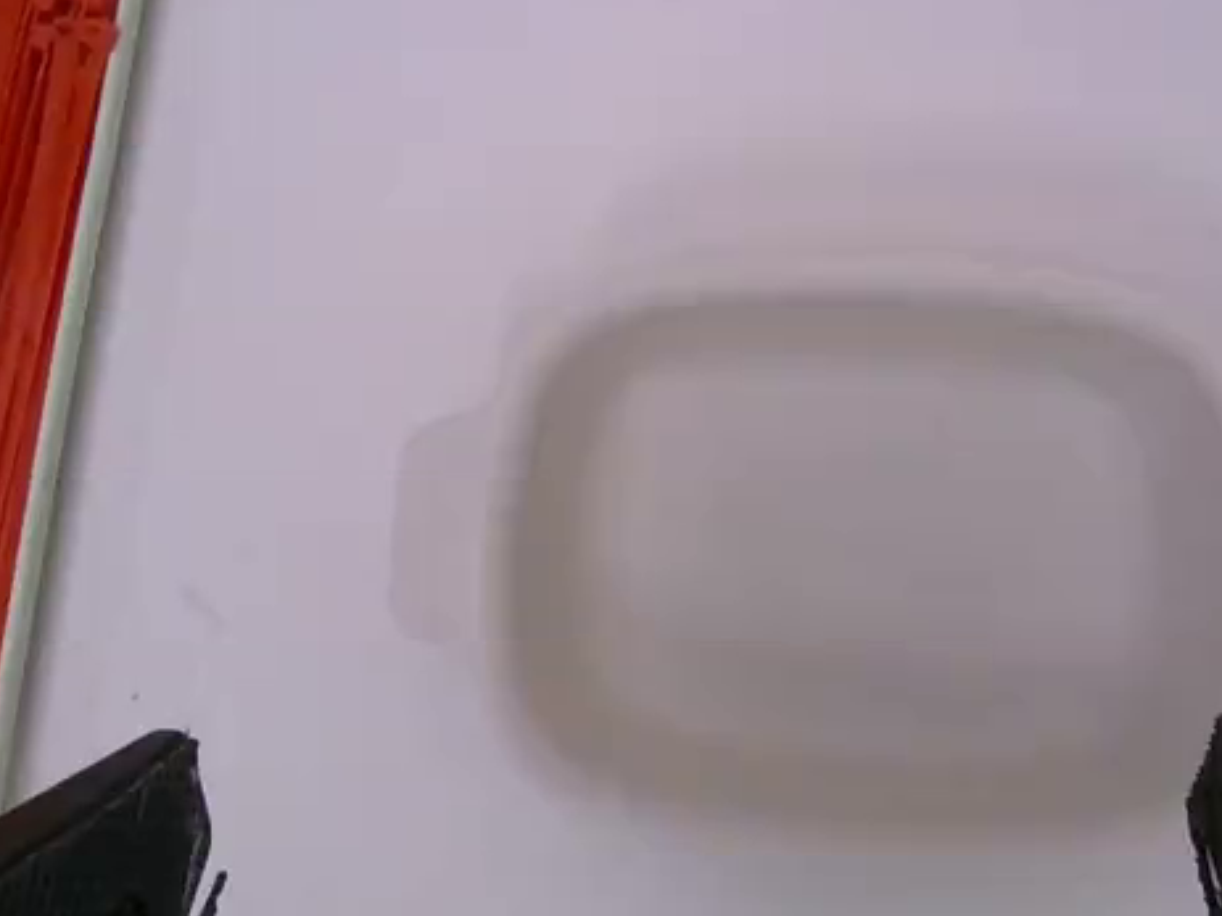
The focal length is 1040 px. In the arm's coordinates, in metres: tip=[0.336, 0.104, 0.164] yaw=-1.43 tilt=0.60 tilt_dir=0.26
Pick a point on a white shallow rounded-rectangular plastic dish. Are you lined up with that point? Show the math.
White shallow rounded-rectangular plastic dish: at (888, 547)
Going straight down, the gripper lands at: (769, 628)
Gap right in the picture ≈ 0.033 m
Gap up in the picture ≈ 0.023 m
Picture right, in the arm's axes = (cos(yaw), sin(yaw)) = (cos(-1.43), sin(-1.43)) = (0.140, -0.990)
Picture up, in the arm's axes = (-sin(yaw), cos(yaw)) = (0.990, 0.140)
Move = gap right × picture right + gap up × picture up = 0.033 × (0.140, -0.990) + 0.023 × (0.990, 0.140) = (0.027, -0.029) m
Goal = tip + move = (0.336, 0.104) + (0.027, -0.029) = (0.363, 0.075) m
Length of the move = √(0.027² + (-0.029)²) = 0.040 m
Lined up (within 0.02 m)? 0.040 ≥ 0.02, so no
